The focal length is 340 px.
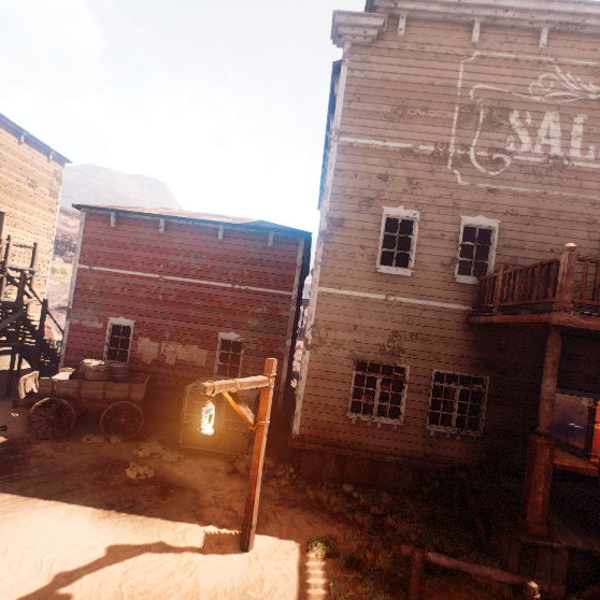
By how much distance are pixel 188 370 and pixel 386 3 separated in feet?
39.8

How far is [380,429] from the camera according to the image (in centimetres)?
880

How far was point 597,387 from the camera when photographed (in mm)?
8795

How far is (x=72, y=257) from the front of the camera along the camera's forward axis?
44782 millimetres

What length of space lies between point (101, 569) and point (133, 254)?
379 inches

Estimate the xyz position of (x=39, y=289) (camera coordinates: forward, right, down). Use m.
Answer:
(17.74, -13.79, -0.51)

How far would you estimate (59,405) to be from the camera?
9500 mm

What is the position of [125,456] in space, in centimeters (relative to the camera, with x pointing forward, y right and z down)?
(870, -459, 411)

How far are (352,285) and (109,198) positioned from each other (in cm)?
8716

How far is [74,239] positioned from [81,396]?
43.7 meters

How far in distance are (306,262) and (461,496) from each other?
11081 millimetres

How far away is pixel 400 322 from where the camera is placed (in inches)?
353

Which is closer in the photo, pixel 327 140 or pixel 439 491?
pixel 439 491

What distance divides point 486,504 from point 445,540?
3.69ft

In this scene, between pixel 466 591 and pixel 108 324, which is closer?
pixel 466 591

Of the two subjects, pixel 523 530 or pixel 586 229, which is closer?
pixel 523 530

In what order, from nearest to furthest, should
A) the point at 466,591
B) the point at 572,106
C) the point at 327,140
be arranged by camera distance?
the point at 466,591 < the point at 572,106 < the point at 327,140

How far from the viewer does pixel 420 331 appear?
8941 mm

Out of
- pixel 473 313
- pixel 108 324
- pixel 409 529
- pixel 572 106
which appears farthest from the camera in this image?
pixel 108 324

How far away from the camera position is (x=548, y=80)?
30.6ft

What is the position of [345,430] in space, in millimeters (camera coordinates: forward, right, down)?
(8806, 1166, 3394)

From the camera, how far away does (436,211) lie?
30.0 feet

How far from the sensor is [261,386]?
227 inches
